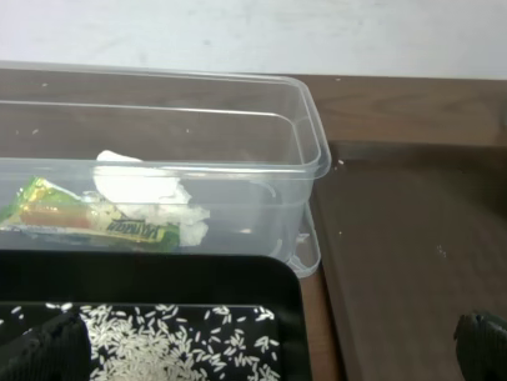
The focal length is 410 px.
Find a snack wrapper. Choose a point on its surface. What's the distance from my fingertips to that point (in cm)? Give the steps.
Where the fingertips would meet: pixel (267, 334), depth ~ 9.5 cm
Snack wrapper: pixel (56, 215), depth ~ 25.1 cm
Forward = object depth - fingertip depth = 25.1 - 9.5 = 15.6 cm
Right of the fingertips ~ -13.3 cm
Down from the fingertips ~ -1.8 cm
Total distance = sqrt(forward**2 + right**2 + down**2) = sqrt(15.6**2 + (-13.3)**2 + (-1.8)**2) = 20.6 cm
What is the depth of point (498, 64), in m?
0.637
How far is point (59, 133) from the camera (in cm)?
34.3
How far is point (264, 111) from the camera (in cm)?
33.9
